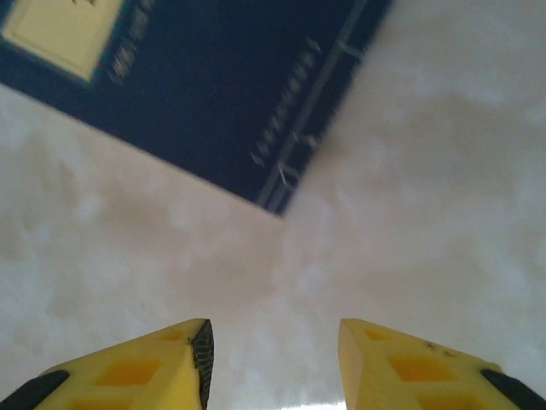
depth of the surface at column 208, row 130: 5 in
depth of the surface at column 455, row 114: 5 in
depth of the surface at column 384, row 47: 5 in
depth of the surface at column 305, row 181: 6 in
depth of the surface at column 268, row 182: 5 in
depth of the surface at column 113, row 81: 5 in
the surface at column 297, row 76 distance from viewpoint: 5 in
